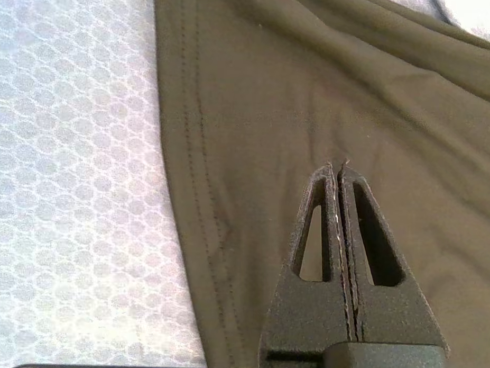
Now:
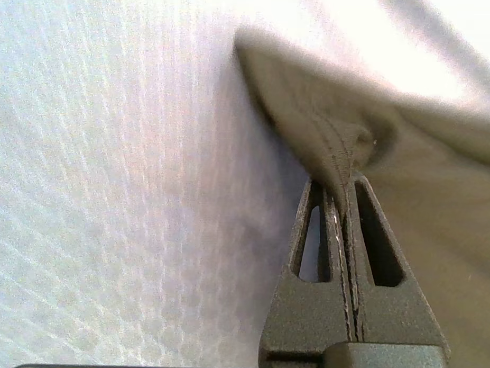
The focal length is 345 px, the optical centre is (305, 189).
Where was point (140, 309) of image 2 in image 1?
[68, 122]
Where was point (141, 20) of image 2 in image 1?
out of view
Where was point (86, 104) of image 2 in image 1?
out of view
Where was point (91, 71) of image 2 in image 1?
out of view
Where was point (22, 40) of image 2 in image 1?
out of view
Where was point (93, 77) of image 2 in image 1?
out of view
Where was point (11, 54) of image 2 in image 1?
out of view
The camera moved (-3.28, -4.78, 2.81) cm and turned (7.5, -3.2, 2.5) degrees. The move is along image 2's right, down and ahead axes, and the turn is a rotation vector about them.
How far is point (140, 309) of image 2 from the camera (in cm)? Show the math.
Same point in image 1: (68, 122)
Lens distortion: small
With the camera's turn undone = (68, 122) rotated by (-7.5, 3.2, -2.5) degrees = (97, 179)
Shift in y = 179 − 309 = -130 px
Pixels from centre = 179 − 189 = -10 px
Depth = (focal length × move down − pixels from centre × move ahead) ÷ shift = (345 × (-4.78) − (-10) × 2.81) ÷ (-130) = (-1649.1 − (-28.1)) ÷ (-130) = -1621 ÷ (-130) = 12.5 cm
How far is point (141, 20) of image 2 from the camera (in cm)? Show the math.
Same point in image 1: out of view, so can't triangulate
Depth by eye ≈ 12.8 cm
